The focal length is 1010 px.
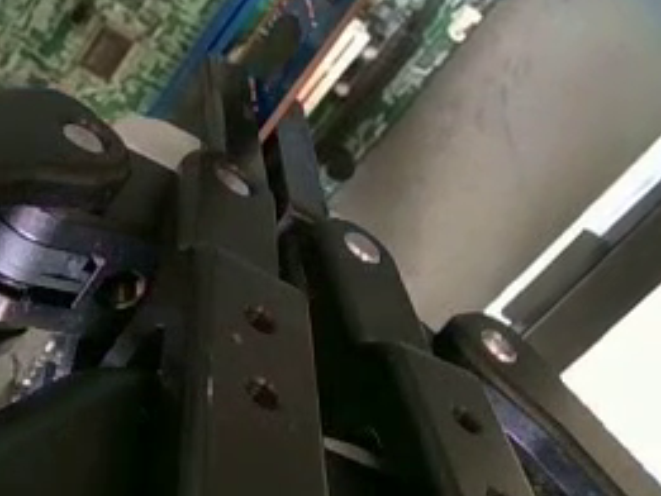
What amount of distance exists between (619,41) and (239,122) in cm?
20.4

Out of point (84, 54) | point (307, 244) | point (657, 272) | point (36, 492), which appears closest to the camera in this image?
point (36, 492)

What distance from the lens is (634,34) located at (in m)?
0.308

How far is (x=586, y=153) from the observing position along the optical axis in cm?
30.3

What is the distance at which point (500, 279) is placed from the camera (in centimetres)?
31.0

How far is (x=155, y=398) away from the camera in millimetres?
86

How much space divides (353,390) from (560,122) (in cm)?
23.2

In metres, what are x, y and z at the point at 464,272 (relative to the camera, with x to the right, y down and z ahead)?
(0.041, 0.007, 0.326)

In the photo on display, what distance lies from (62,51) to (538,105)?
17.3 centimetres

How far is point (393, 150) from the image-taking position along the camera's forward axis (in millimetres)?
397

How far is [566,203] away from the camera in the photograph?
0.301 m

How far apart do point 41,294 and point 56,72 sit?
0.284 m

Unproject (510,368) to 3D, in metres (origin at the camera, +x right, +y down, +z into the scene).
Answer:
(0.020, 0.013, 0.117)

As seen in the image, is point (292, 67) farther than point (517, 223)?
No

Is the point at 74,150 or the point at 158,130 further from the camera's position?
the point at 158,130

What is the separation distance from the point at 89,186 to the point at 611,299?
0.183 meters

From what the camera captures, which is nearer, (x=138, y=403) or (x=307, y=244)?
(x=138, y=403)

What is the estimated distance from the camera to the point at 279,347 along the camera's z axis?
0.090m

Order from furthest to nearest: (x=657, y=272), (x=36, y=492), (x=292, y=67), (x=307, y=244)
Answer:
(x=657, y=272)
(x=292, y=67)
(x=307, y=244)
(x=36, y=492)

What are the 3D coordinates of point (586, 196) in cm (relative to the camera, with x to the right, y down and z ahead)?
(7.1, -1.5, 29.4)

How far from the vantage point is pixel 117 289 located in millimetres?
112

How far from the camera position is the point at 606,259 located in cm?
25.4

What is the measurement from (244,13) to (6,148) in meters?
0.277
